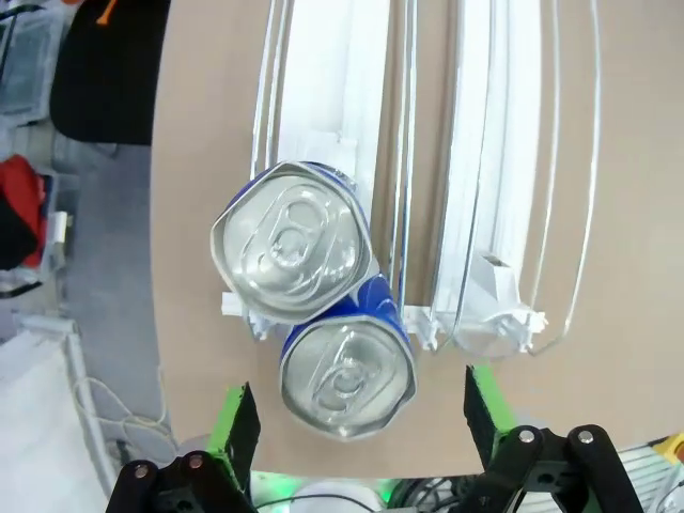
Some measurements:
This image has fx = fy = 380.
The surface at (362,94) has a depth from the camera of 23.4 centimetres.
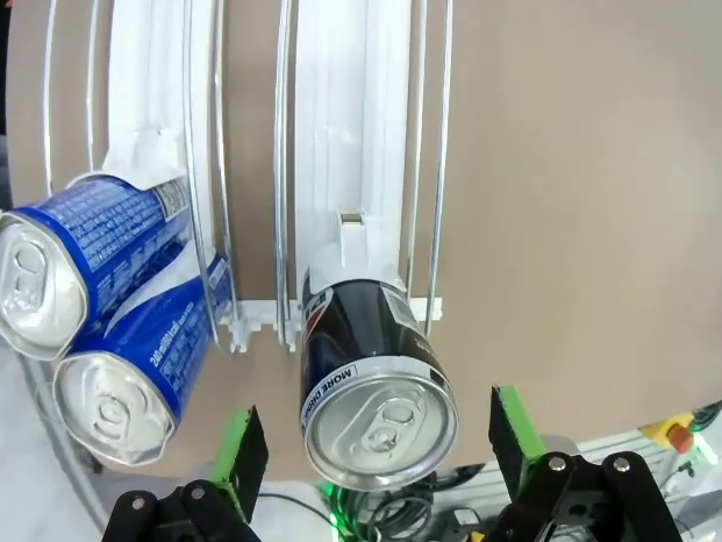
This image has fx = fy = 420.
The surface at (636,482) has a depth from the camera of 7.9 centimetres.
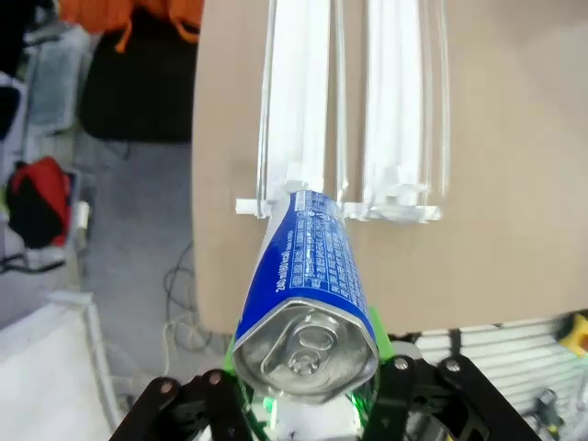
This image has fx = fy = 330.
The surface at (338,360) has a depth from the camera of 10.7 centimetres.
